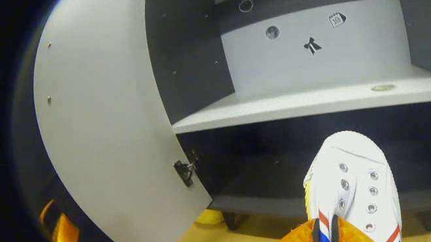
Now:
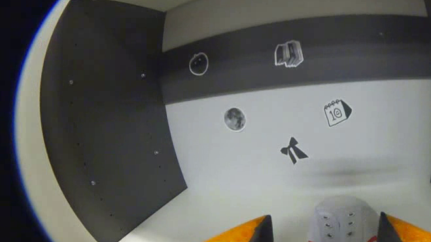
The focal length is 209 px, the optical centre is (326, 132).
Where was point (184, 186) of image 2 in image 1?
[233, 89]
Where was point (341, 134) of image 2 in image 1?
[341, 31]
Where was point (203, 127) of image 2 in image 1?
[250, 41]
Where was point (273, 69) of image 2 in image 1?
[295, 1]
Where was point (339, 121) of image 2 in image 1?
[339, 24]
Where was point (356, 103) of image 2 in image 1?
[348, 13]
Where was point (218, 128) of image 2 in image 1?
[261, 40]
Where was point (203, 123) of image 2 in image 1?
[251, 38]
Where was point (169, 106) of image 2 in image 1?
[224, 36]
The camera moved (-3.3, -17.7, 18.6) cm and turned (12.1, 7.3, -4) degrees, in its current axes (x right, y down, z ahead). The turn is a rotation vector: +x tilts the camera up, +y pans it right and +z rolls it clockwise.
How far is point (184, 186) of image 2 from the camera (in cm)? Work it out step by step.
Same point in image 1: (233, 89)
Lens distortion: too large to triangulate
Depth by eye ≈ 35.9 cm
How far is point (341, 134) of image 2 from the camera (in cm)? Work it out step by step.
Same point in image 1: (341, 31)
Lens distortion: too large to triangulate
Depth by eye ≈ 32.4 cm
